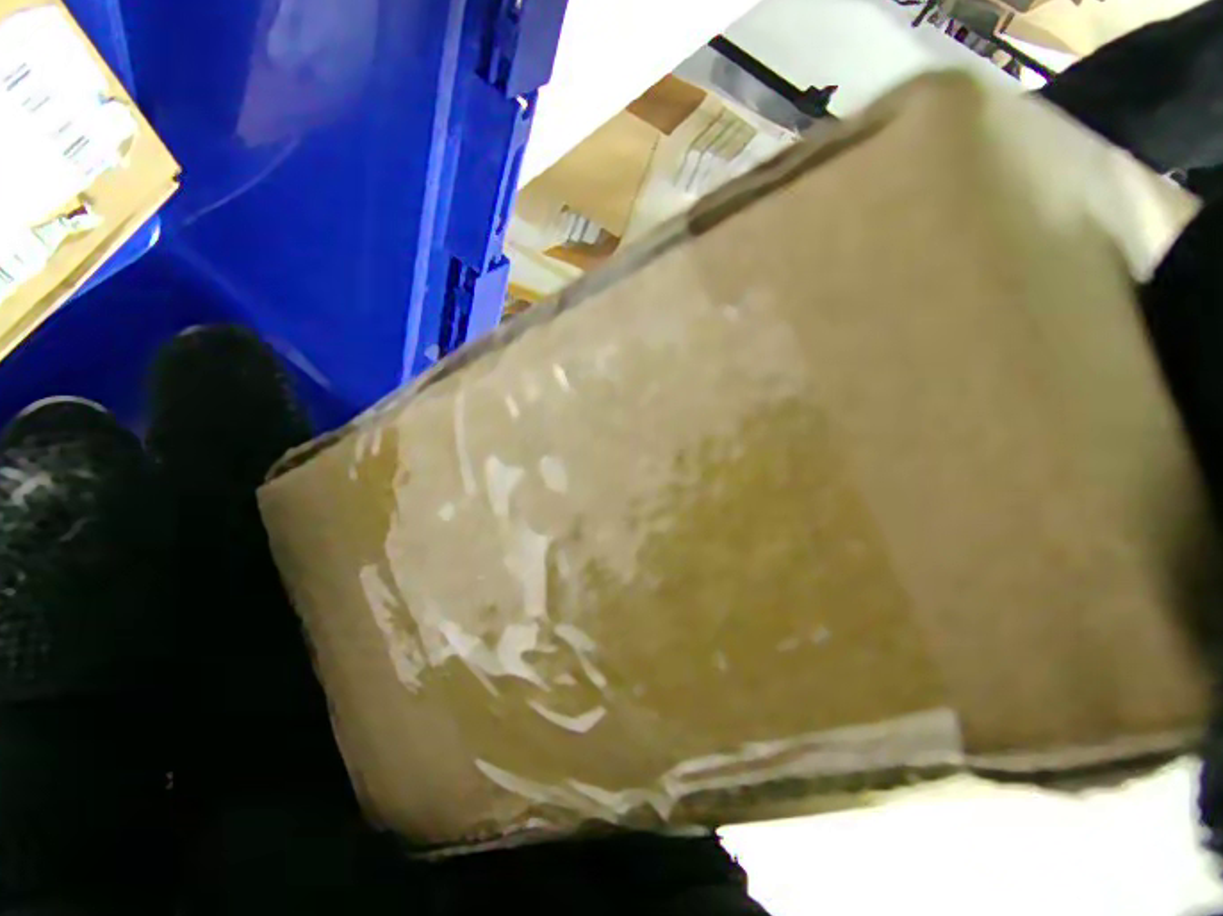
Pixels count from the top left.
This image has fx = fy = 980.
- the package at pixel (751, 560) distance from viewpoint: 3 inches
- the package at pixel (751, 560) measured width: 2 inches
